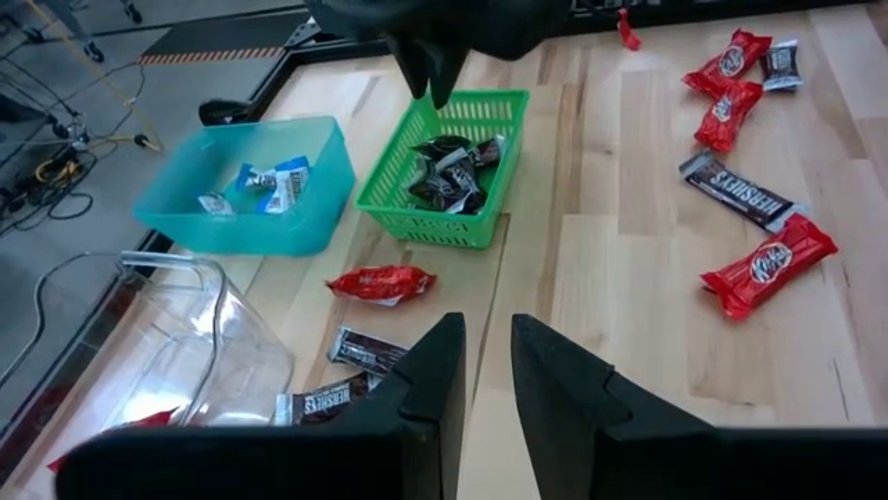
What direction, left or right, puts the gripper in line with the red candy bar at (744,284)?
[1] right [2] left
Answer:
[1]
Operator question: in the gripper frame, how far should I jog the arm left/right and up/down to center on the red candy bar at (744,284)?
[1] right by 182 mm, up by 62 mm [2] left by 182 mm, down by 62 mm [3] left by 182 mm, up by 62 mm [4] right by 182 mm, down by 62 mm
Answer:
[4]
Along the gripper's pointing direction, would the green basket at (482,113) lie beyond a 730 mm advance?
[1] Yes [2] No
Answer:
[2]
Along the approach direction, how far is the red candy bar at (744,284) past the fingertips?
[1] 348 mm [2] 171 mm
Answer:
[2]
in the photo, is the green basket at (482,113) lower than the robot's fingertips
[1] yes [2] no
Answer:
[2]
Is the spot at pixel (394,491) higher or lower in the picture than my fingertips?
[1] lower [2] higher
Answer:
[1]
